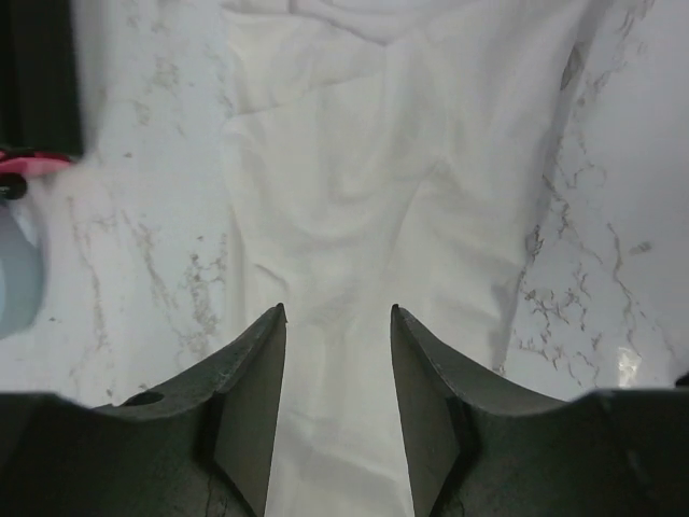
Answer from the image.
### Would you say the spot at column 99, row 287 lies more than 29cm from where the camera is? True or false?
True

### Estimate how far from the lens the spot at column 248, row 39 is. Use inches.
12.7in

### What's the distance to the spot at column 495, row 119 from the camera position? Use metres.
0.238m

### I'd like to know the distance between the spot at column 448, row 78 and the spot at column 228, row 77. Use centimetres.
18.1cm

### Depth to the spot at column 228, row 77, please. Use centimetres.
33.6cm

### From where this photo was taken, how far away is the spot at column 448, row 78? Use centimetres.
25.0cm

